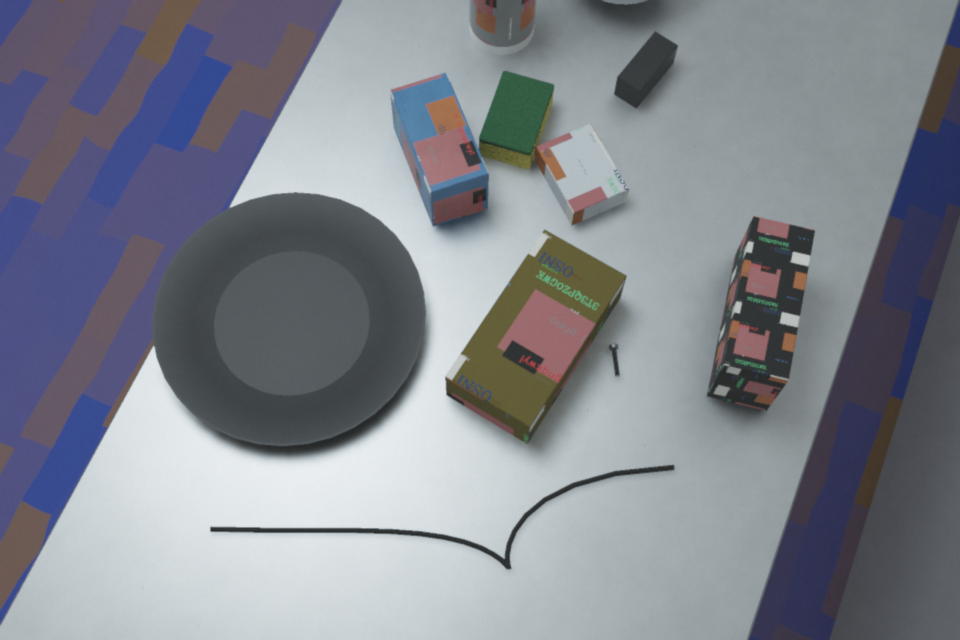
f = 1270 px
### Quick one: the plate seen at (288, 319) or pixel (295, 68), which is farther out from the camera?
pixel (295, 68)

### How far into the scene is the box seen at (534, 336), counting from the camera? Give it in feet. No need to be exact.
4

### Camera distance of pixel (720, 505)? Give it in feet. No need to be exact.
4

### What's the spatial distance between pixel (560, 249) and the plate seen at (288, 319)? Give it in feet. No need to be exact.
1

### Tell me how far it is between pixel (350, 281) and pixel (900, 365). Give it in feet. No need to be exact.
3

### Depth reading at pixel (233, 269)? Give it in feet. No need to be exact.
4

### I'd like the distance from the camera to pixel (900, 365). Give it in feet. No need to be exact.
6

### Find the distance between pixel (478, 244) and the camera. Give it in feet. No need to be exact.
4

